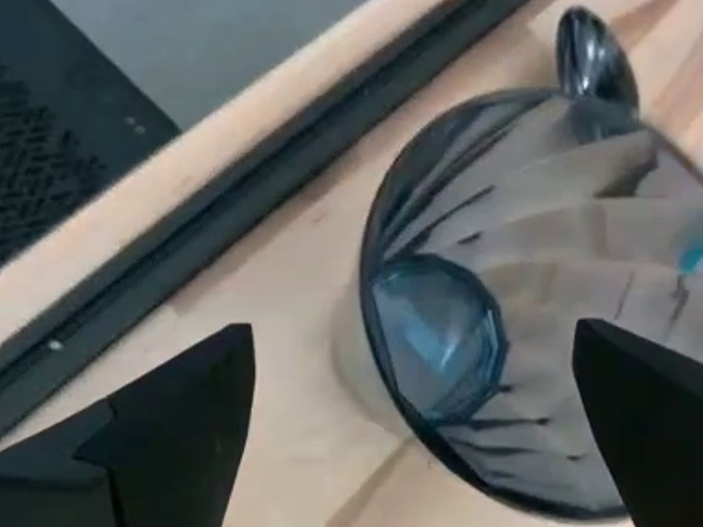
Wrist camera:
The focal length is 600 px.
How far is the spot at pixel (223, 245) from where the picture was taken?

roughly 8.6 in

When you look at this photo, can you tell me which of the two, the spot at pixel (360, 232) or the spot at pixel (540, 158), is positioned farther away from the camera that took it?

the spot at pixel (360, 232)

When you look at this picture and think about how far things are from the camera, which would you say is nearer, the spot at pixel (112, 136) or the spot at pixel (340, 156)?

the spot at pixel (340, 156)

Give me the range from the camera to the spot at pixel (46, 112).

roughly 19.0 in

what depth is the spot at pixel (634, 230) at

roughly 5.5 in

